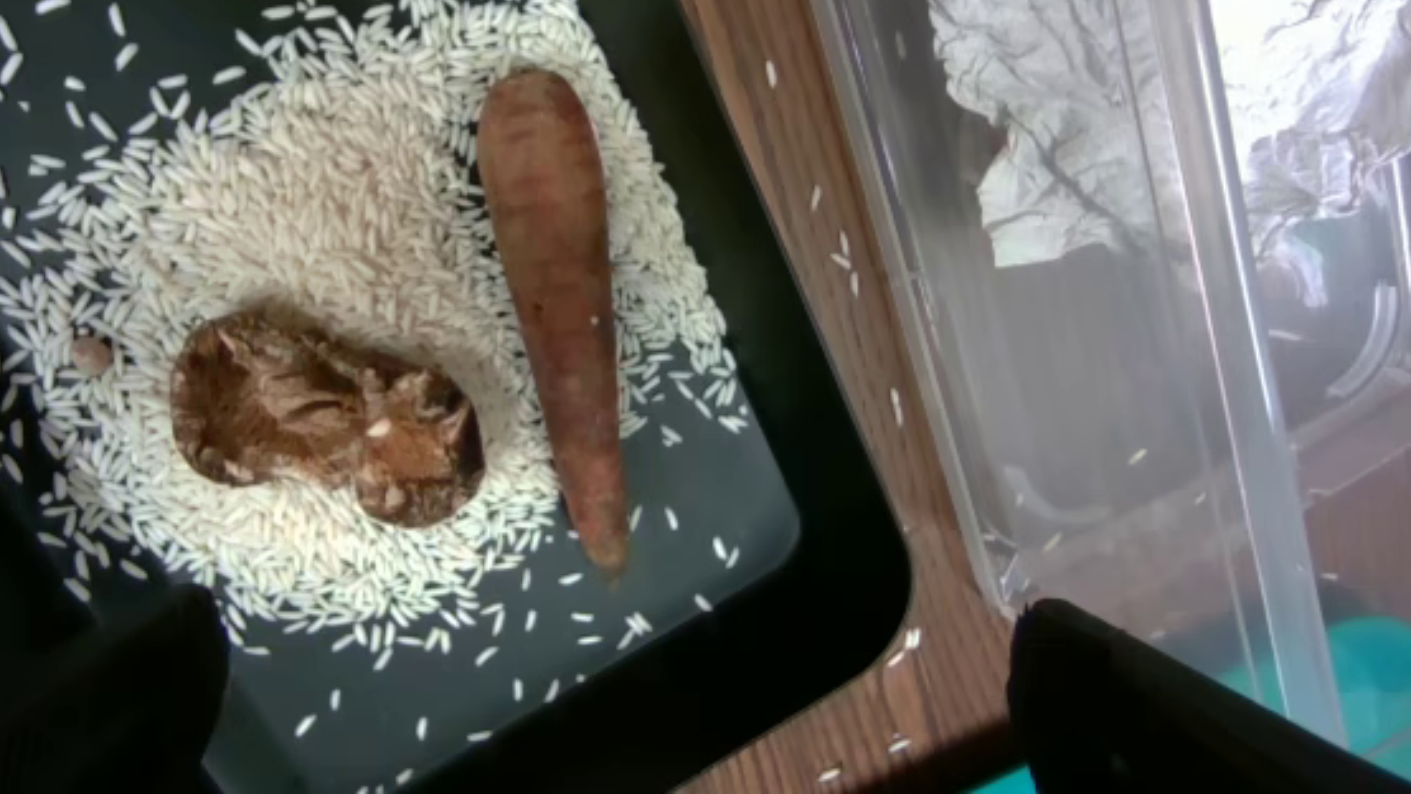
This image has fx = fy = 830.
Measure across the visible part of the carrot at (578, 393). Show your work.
Physical size: about 12.1 cm
Endpoints: (525, 71), (608, 571)
Apparent size = sqrt((608 - 525)^2 + (571 - 71)^2) = 507 px
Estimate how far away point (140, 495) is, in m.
0.189
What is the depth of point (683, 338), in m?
0.214
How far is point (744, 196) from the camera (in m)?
0.178
